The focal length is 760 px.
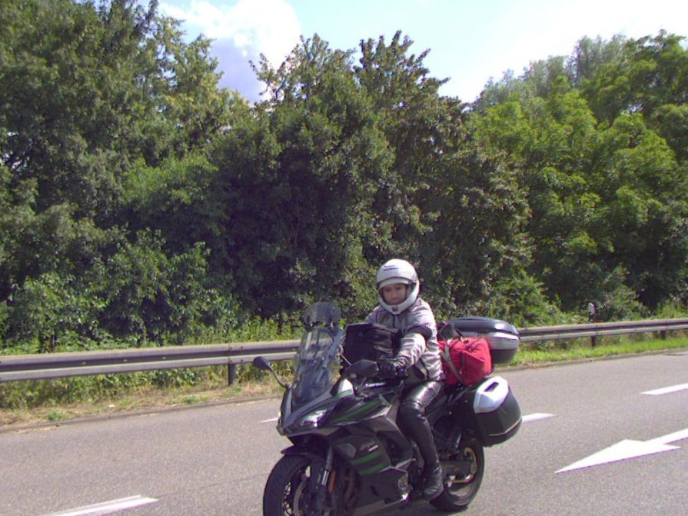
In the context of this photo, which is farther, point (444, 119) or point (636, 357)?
point (444, 119)

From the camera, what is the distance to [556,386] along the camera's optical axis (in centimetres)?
1304

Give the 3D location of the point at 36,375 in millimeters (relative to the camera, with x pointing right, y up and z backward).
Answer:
(-3831, -1416, -9004)

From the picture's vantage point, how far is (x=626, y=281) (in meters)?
33.7

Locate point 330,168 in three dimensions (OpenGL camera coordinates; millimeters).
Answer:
(-348, 1885, -17015)

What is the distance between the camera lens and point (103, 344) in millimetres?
11645

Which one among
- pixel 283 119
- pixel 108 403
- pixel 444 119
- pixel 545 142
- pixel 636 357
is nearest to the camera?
pixel 108 403

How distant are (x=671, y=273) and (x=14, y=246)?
26852mm

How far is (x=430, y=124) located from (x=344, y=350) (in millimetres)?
18194

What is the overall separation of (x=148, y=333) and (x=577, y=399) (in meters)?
7.66

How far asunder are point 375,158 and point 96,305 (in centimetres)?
795

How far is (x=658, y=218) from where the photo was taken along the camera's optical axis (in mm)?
34269

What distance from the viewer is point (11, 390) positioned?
958 centimetres

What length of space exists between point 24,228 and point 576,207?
21887 millimetres

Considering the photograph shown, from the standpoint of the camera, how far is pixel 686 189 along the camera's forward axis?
35.0m

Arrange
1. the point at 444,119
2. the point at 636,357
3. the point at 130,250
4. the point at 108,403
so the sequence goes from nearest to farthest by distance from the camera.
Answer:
1. the point at 108,403
2. the point at 130,250
3. the point at 636,357
4. the point at 444,119

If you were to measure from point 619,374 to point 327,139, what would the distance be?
23.6 feet

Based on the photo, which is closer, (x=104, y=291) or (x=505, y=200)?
(x=104, y=291)

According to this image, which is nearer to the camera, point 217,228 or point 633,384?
point 633,384

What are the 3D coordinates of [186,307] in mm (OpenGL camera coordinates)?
(-3095, -927, -14708)

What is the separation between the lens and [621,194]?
114ft

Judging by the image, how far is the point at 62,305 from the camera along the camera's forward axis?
44.7ft

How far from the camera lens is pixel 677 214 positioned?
1320 inches
